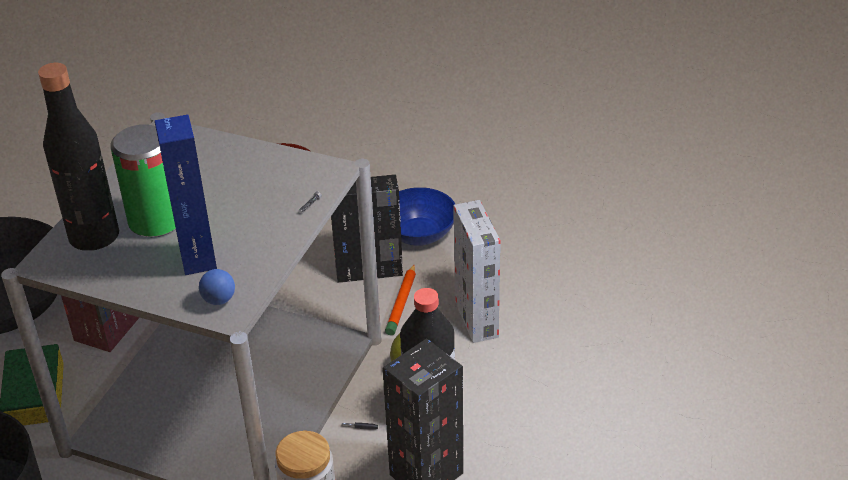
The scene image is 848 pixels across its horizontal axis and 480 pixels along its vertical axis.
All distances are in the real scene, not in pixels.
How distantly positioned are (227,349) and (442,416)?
40.3 centimetres

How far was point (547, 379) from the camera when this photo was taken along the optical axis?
177.5cm

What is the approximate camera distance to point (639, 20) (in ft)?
8.10

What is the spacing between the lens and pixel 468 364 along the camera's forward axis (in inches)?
70.87

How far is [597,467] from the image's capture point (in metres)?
1.66

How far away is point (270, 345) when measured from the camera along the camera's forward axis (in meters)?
1.82

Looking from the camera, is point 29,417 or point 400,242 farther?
point 400,242

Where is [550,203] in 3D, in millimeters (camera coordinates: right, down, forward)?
(201, -58, 2061)

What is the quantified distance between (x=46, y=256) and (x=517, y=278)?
715mm

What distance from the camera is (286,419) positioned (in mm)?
1716

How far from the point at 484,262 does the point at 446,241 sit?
10.52 inches

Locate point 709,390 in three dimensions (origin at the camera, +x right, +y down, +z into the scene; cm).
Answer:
(38.5, 20.3, 175.2)

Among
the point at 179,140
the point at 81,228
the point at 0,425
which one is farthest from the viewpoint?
the point at 0,425

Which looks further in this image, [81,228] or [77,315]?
[77,315]

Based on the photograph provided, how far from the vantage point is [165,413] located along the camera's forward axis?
68.09 inches

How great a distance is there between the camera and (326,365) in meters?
1.79

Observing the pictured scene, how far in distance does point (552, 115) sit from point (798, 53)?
19.46 inches
